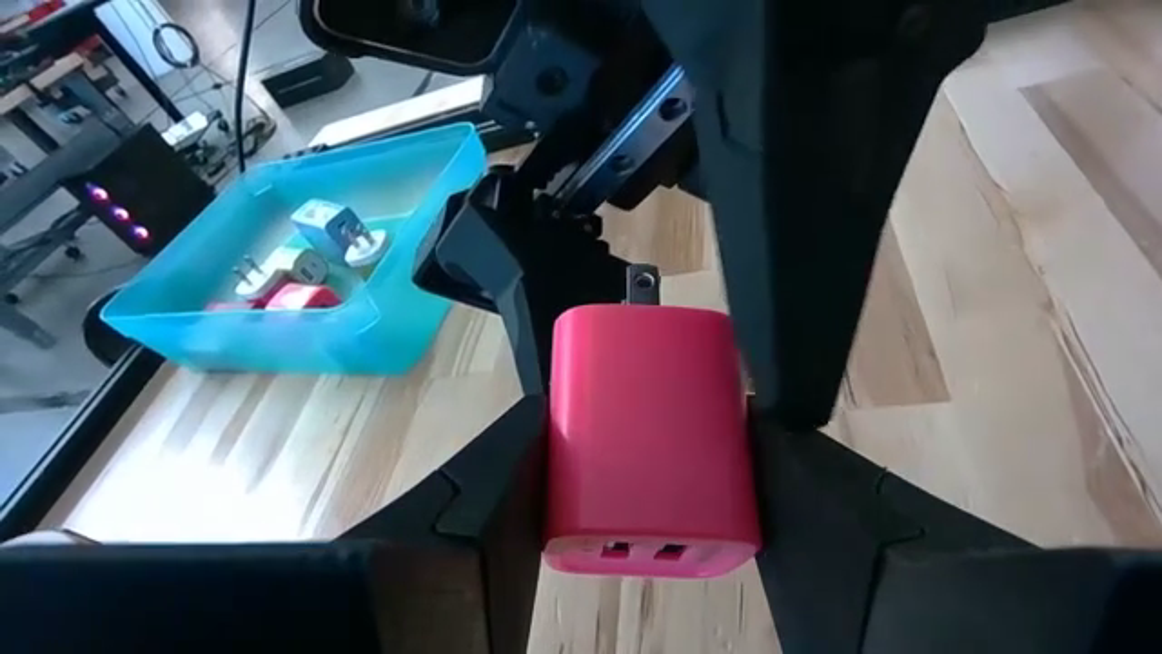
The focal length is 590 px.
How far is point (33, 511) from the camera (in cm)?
38.2
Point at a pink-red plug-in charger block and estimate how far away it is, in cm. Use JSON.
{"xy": [650, 511], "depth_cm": 8.2}
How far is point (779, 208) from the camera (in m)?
0.081
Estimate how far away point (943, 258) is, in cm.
28.2
